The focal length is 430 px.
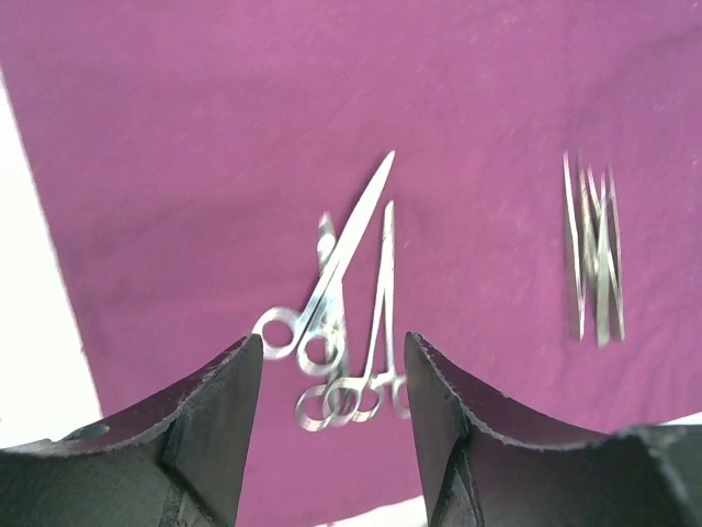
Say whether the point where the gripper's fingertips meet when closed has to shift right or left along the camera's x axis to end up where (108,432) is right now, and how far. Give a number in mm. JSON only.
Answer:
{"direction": "left", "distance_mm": 34}

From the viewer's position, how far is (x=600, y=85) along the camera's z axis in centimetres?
27.5

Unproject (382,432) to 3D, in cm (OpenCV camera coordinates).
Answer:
(1.6, 11.2, 28.9)

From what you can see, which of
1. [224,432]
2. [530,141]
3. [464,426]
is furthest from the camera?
[530,141]

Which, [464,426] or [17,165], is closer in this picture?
[464,426]

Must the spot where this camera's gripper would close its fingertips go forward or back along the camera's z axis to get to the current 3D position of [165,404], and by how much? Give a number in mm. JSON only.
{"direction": "back", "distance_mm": 63}

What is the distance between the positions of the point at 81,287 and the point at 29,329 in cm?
3.6

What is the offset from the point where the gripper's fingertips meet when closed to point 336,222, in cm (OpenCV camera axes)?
(-0.5, -5.1, 10.4)

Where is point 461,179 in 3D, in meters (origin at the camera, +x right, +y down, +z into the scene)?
(0.064, -0.054, 0.265)

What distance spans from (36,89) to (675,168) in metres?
0.40

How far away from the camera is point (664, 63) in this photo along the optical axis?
0.929ft

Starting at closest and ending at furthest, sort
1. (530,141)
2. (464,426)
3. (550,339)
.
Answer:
1. (464,426)
2. (530,141)
3. (550,339)

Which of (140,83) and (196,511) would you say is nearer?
(196,511)

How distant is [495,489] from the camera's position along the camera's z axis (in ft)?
0.20

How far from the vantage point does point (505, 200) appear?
0.28 metres

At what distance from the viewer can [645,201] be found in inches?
11.88

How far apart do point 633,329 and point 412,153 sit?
8.78 inches

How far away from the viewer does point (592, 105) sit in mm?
277

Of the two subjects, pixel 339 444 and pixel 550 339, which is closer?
pixel 339 444

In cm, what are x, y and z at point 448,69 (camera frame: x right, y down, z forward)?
(5.3, -11.6, 25.0)

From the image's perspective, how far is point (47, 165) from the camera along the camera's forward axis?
0.697 feet

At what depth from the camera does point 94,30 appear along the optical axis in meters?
0.21

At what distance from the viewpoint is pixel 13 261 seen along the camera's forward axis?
218mm

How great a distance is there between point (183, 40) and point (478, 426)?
0.23 metres

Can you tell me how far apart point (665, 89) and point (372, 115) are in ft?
0.68

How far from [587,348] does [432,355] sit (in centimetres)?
25.2

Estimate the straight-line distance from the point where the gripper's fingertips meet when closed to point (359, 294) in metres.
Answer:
0.12
